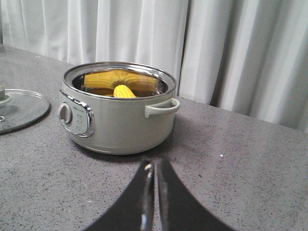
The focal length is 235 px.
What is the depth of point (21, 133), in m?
0.518
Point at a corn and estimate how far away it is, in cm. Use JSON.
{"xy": [124, 90], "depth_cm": 53.2}
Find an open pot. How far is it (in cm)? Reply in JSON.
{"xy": [118, 116], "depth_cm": 41.4}
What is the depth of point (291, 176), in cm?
47.3
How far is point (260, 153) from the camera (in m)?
0.535
